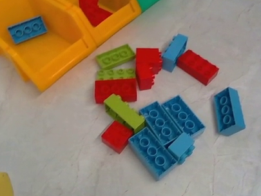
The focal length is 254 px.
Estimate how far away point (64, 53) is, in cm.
39.9
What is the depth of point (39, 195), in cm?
31.7
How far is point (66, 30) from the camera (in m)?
0.442
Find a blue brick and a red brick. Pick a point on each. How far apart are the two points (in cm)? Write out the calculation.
Blue brick: pixel (28, 30), depth ≈ 46.5 cm
Red brick: pixel (91, 2), depth ≈ 46.3 cm
Offset across the image ≈ 12.9 cm
Depth offset = 46.5 − 46.3 = 0.2 cm
Distance = √(offset across the image² + depth offset²) = √(12.9² + 0.2²) = 12.9 cm
